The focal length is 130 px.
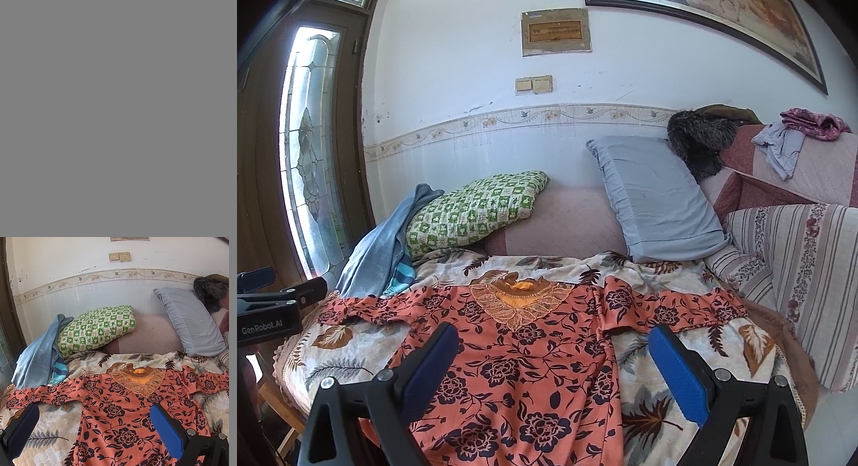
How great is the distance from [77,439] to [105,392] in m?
0.246

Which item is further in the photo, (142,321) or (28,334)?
(28,334)

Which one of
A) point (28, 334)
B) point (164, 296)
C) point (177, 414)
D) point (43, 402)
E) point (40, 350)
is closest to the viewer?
point (177, 414)

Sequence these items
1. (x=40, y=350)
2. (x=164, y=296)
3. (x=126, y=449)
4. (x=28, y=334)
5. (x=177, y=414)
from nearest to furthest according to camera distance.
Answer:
(x=126, y=449) → (x=177, y=414) → (x=40, y=350) → (x=164, y=296) → (x=28, y=334)

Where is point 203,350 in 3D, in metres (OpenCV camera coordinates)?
(0.548, -0.027, 0.665)

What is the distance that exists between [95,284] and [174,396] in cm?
97.2

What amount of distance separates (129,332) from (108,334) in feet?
0.495

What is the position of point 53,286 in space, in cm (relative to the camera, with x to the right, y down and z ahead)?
(-51.5, -60.2, 98.4)

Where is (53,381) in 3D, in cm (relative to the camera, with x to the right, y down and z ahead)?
(-31.0, 15.0, 60.3)

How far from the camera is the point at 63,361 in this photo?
2.329ft

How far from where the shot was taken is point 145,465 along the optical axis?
0.787 feet

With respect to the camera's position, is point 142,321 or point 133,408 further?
point 142,321

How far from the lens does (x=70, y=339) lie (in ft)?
2.443

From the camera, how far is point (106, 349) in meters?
0.881

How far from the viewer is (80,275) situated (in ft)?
3.096

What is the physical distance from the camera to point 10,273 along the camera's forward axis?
820 mm

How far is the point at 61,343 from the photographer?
28.66 inches

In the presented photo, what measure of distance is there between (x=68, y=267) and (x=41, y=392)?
1.017 metres

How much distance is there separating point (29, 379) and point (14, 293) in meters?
0.984

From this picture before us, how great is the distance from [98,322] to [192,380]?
609 millimetres

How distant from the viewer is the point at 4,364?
2.745 ft

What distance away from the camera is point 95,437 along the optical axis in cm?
33.5

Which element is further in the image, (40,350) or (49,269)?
(49,269)
